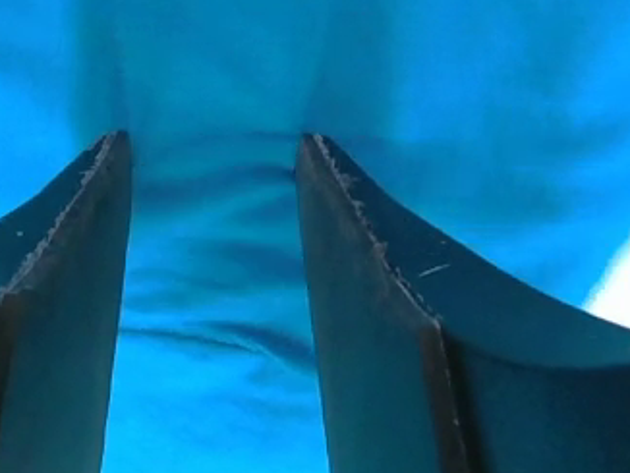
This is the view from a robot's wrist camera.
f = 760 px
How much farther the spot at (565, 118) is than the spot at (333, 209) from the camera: 3.0 cm.
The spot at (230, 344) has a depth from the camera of 18.7 cm.
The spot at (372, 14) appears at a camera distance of 14.5 cm.
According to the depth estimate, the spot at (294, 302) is 18.0 cm from the camera.
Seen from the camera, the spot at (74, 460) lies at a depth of 11.0 cm.
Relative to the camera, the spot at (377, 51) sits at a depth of 14.9 cm.
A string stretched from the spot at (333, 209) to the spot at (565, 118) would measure 5.8 cm.
